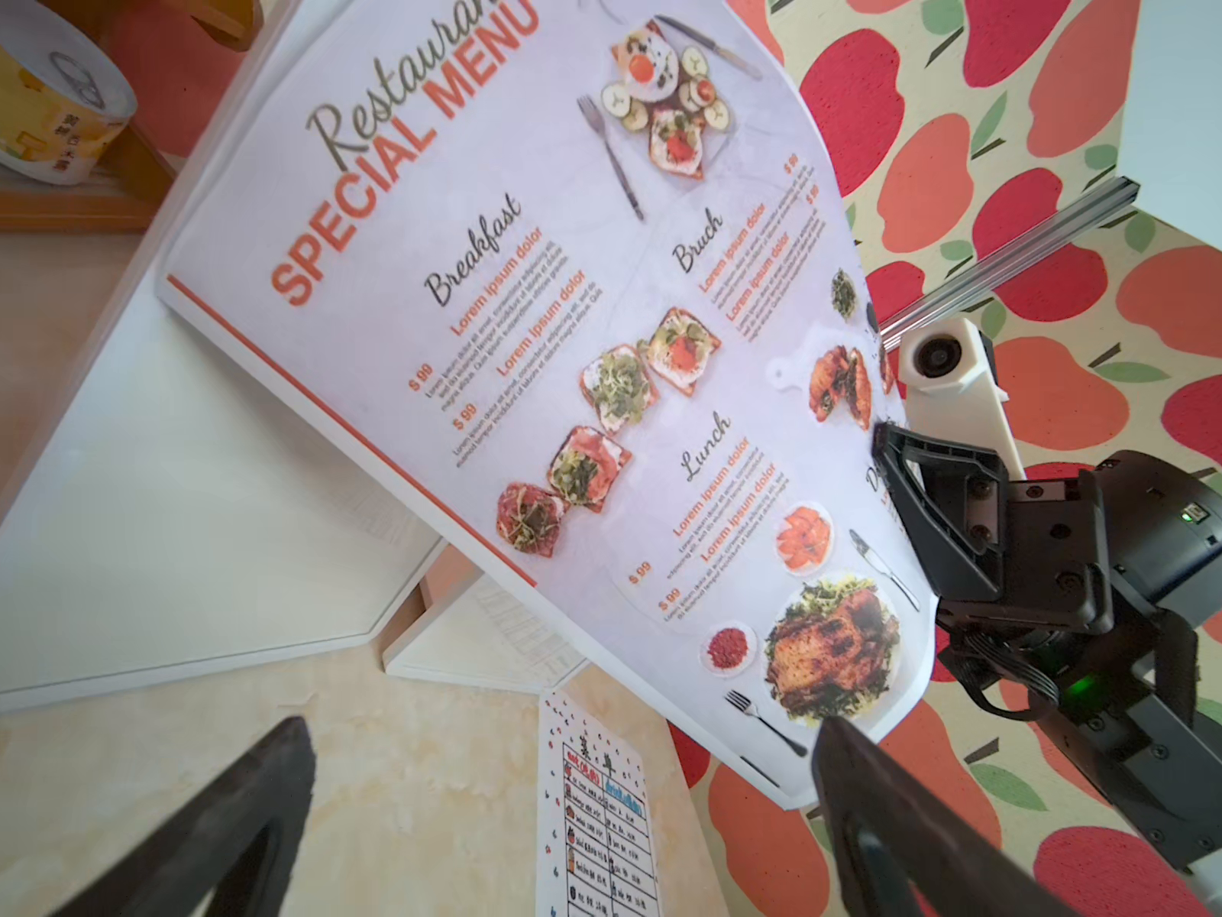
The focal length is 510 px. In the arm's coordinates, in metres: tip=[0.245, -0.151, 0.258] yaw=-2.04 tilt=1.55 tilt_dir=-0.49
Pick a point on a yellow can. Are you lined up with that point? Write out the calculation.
Yellow can: at (27, 87)
Going straight down, the gripper lands: below the image
Offset right in the image ~ -0.277 m
Offset up in the image ~ 0.285 m
Image right, in the arm's axes = (cos(yaw), sin(yaw)) = (cos(-2.04), sin(-2.04)) = (-0.452, -0.892)
Image up, in the arm's axes = (-sin(yaw), cos(yaw)) = (0.892, -0.452)
Move = offset right * image right + offset up * image up = -0.277 * (-0.452, -0.892) + 0.285 * (0.892, -0.452) = (0.379, 0.118) m
Goal = tip + move = (0.245, -0.151) + (0.379, 0.118) = (0.624, -0.033) m
Distance to move = sqrt(0.379**2 + 0.118**2) = 0.397 m
Lined up (within 0.02 m)? 0.397 >= 0.02, so no
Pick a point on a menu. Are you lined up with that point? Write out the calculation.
Menu: at (516, 234)
Going straight down, the gripper lands: below the image
Offset right in the image ~ -0.065 m
Offset up in the image ~ 0.103 m
Image right, in the arm's axes = (cos(yaw), sin(yaw)) = (cos(-2.04), sin(-2.04)) = (-0.452, -0.892)
Image up, in the arm's axes = (-sin(yaw), cos(yaw)) = (0.892, -0.452)
Move = offset right * image right + offset up * image up = -0.065 * (-0.452, -0.892) + 0.103 * (0.892, -0.452) = (0.121, 0.011) m
Goal = tip + move = (0.245, -0.151) + (0.121, 0.011) = (0.366, -0.140) m
Distance to move = sqrt(0.121**2 + 0.011**2) = 0.121 m
Lined up (within 0.02 m)? 0.121 >= 0.02, so no
